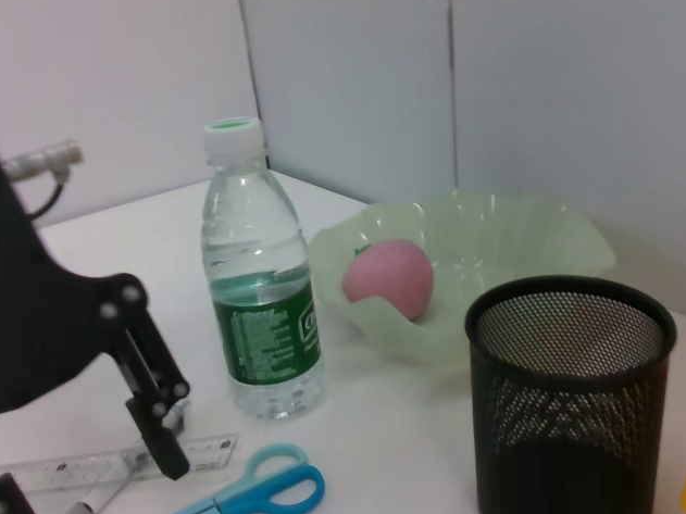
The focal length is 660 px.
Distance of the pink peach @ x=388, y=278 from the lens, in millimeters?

453 millimeters.

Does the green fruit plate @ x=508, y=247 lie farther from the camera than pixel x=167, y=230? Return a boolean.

False

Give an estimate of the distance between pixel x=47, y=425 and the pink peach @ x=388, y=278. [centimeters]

Close to 24.0 centimeters.

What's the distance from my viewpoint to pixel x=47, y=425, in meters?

Around 0.426 meters.

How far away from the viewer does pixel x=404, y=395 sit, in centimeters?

Somewhere near 40.8 centimeters.

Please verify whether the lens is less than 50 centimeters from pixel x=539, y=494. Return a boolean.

True

